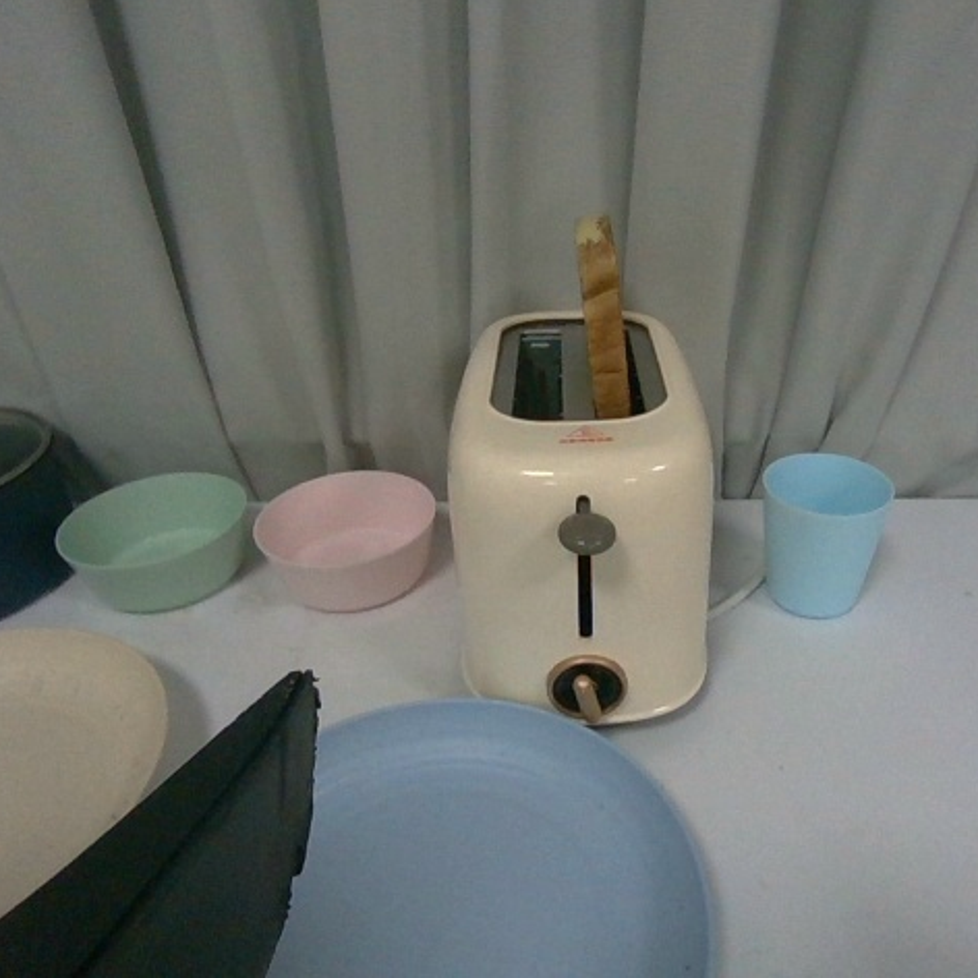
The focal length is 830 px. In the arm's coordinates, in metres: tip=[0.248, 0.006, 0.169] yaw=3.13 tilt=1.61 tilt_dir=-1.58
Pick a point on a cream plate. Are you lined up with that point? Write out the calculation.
Cream plate: at (25, 730)
Spot straight below the gripper: below the picture
Error right in the picture ≈ -0.295 m
Error up in the picture ≈ 0.243 m
Picture right, in the arm's axes = (cos(yaw), sin(yaw)) = (cos(3.13), sin(3.13)) = (-1.000, 0.012)
Picture up, in the arm's axes = (-sin(yaw), cos(yaw)) = (-0.012, -1.000)
Move = error right × picture right + error up × picture up = -0.295 × (-1.000, 0.012) + 0.243 × (-0.012, -1.000) = (0.292, -0.247) m
New position = tip + move = (0.248, 0.006) + (0.292, -0.247) = (0.540, -0.241) m
Length of the move = √(0.292² + (-0.247)²) = 0.382 m
Lined up (within 0.02 m)? 0.382 ≥ 0.02, so no
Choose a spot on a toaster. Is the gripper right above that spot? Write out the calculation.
Toaster: at (583, 512)
Spot straight below the gripper: below the picture
Error right in the picture ≈ -0.001 m
Error up in the picture ≈ 0.227 m
Picture right, in the arm's axes = (cos(yaw), sin(yaw)) = (cos(3.13), sin(3.13)) = (-1.000, 0.012)
Picture up, in the arm's axes = (-sin(yaw), cos(yaw)) = (-0.012, -1.000)
Move = error right × picture right + error up × picture up = -0.001 × (-1.000, 0.012) + 0.227 × (-0.012, -1.000) = (-0.002, -0.227) m
New position = tip + move = (0.248, 0.006) + (-0.002, -0.227) = (0.246, -0.221) m
Length of the move = √((-0.002)² + (-0.227)²) = 0.227 m
Lined up (within 0.02 m)? 0.227 ≥ 0.02, so no
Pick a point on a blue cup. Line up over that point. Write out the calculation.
Blue cup: at (827, 564)
Spot straight below the gripper: below the picture
Error right in the picture ≈ 0.142 m
Error up in the picture ≈ 0.327 m
Picture right, in the arm's axes = (cos(yaw), sin(yaw)) = (cos(3.13), sin(3.13)) = (-1.000, 0.012)
Picture up, in the arm's axes = (-sin(yaw), cos(yaw)) = (-0.012, -1.000)
Move = error right × picture right + error up × picture up = 0.142 × (-1.000, 0.012) + 0.327 × (-0.012, -1.000) = (-0.146, -0.325) m
New position = tip + move = (0.248, 0.006) + (-0.146, -0.325) = (0.102, -0.319) m
Length of the move = √((-0.146)² + (-0.325)²) = 0.356 m
Lined up before moving (within 0.02 m)? 0.356 ≥ 0.02, so no
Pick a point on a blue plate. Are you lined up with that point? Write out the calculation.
Blue plate: at (492, 842)
Spot straight below the gripper: below the picture
Error right in the picture ≈ -0.044 m
Error up in the picture ≈ 0.176 m
Picture right, in the arm's axes = (cos(yaw), sin(yaw)) = (cos(3.13), sin(3.13)) = (-1.000, 0.012)
Picture up, in the arm's axes = (-sin(yaw), cos(yaw)) = (-0.012, -1.000)
Move = error right × picture right + error up × picture up = -0.044 × (-1.000, 0.012) + 0.176 × (-0.012, -1.000) = (0.042, -0.177) m
New position = tip + move = (0.248, 0.006) + (0.042, -0.177) = (0.290, -0.171) m
Length of the move = √(0.042² + (-0.177)²) = 0.182 m
Lined up (within 0.02 m)? 0.182 ≥ 0.02, so no
